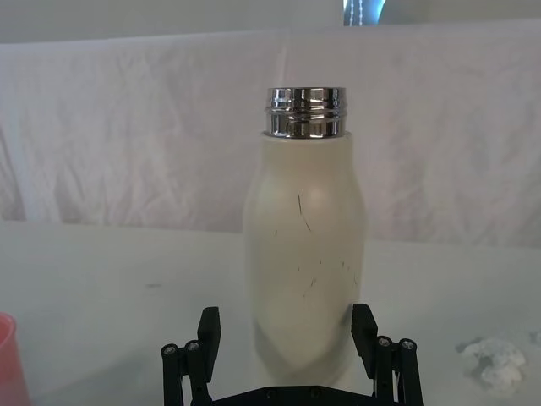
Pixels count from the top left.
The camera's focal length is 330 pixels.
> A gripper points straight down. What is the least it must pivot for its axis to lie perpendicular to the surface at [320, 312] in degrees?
approximately 79°
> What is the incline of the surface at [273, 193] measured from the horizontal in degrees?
approximately 62°
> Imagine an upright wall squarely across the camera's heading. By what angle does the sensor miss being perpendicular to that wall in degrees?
approximately 71°
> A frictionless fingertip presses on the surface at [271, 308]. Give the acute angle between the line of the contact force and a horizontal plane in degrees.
approximately 2°
